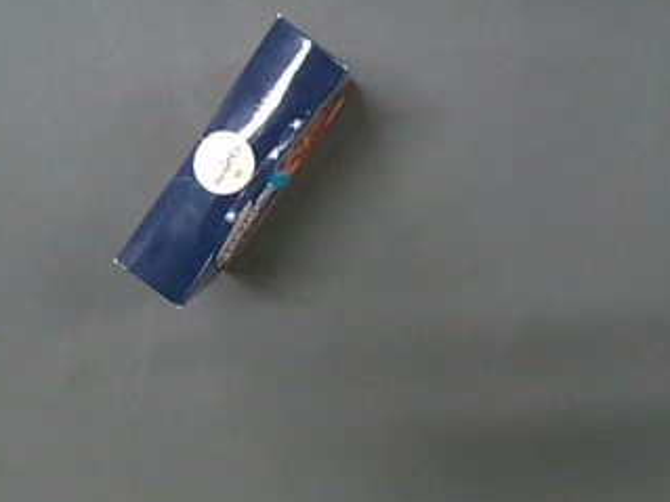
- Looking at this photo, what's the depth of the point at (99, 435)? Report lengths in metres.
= 0.570
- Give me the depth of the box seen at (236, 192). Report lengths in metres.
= 0.425
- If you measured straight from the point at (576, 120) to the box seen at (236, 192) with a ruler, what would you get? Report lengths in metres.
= 0.232
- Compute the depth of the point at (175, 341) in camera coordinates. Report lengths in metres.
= 0.557
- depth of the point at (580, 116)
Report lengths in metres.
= 0.517
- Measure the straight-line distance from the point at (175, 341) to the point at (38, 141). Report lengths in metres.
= 0.159
